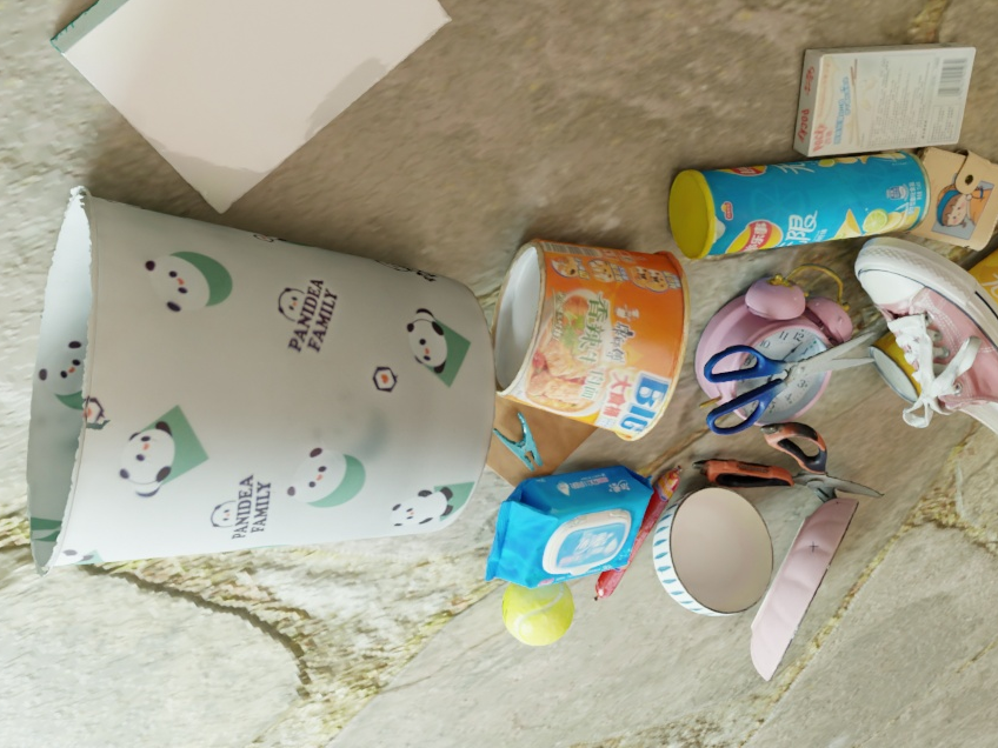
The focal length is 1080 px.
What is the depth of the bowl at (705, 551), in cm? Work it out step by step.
Edge pixels: (712, 486), (712, 616)
Physical size ~ 12.1 cm
Apparent size = 616 - 486 = 130 px
Depth = focal length * physical size / apparent size = 1080 * 12.1 / 130 = 100.5 cm
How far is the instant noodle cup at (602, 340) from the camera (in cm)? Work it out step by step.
Edge pixels: (622, 249), (622, 439)
Physical size ~ 14.5 cm
Apparent size = 439 - 249 = 190 px
Depth = focal length * physical size / apparent size = 1080 * 14.5 / 190 = 82.4 cm
